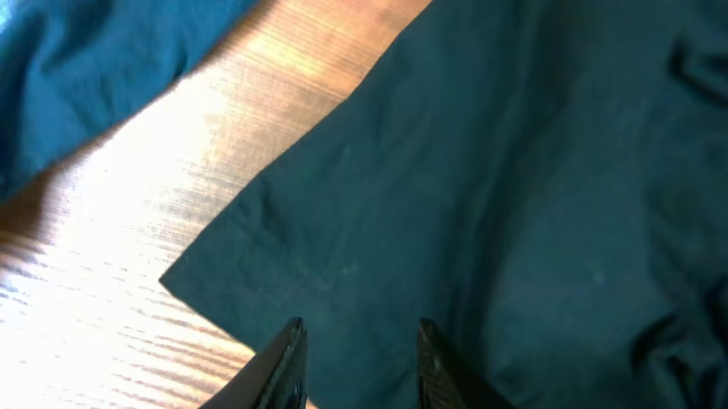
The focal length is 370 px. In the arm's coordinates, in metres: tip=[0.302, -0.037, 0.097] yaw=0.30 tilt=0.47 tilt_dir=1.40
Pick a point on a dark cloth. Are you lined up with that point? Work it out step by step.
Dark cloth: at (496, 202)
Going straight down, the gripper lands at: (317, 259)
Offset right in the picture ~ 0.106 m
Offset up in the picture ~ 0.031 m
Picture right, in the arm's axes = (cos(yaw), sin(yaw)) = (cos(0.30), sin(0.30)) = (0.955, 0.296)
Picture up, in the arm's axes = (-sin(yaw), cos(yaw)) = (-0.296, 0.955)
Move = offset right * picture right + offset up * picture up = 0.106 * (0.955, 0.296) + 0.031 * (-0.296, 0.955) = (0.092, 0.061) m
New position = tip + move = (0.302, -0.037) + (0.092, 0.061) = (0.394, 0.024) m
Length of the move = sqrt(0.092**2 + 0.061**2) = 0.110 m
Lined up (within 0.02 m)? 0.110 >= 0.02, so no
